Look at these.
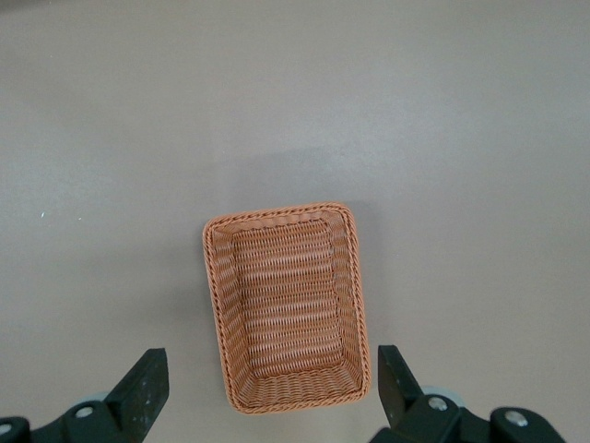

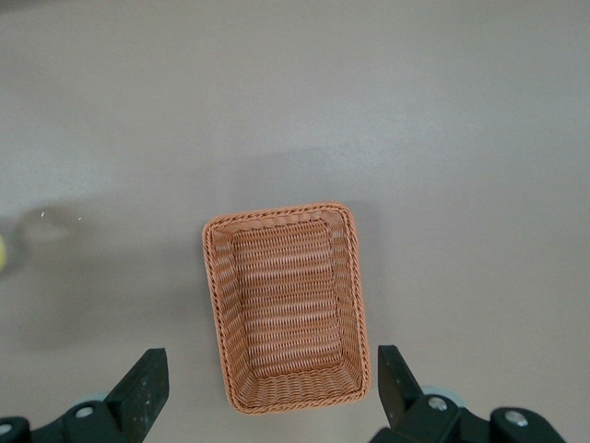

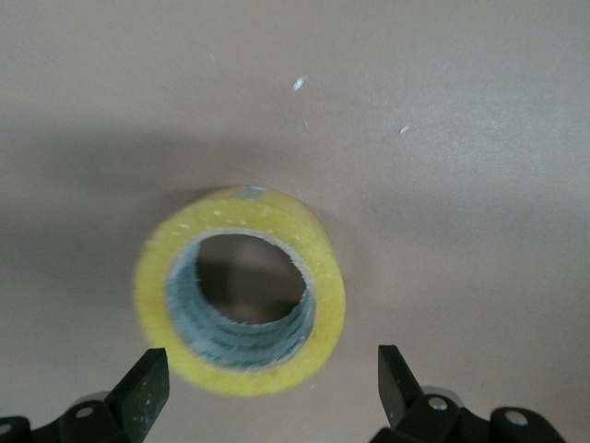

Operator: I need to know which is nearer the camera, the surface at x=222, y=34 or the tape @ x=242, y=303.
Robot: Of the surface at x=222, y=34 and the tape @ x=242, y=303, the lower depth value goes to the surface at x=222, y=34.
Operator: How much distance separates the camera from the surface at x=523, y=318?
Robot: The estimated depth of the surface at x=523, y=318 from the camera is 8.9 inches.
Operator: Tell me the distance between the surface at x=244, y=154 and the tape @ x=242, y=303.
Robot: The vector from the surface at x=244, y=154 to the tape @ x=242, y=303 has a length of 3.7 inches.
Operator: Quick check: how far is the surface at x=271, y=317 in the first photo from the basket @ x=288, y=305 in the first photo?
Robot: The Euclidean distance from the surface at x=271, y=317 in the first photo to the basket @ x=288, y=305 in the first photo measures 1.4 inches.
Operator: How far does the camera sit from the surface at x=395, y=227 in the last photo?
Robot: By my estimate, the surface at x=395, y=227 in the last photo is 8.5 inches from the camera.
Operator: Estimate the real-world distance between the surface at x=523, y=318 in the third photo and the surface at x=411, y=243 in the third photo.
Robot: The 3D distance between the surface at x=523, y=318 in the third photo and the surface at x=411, y=243 in the third photo comes to 3.5 inches.
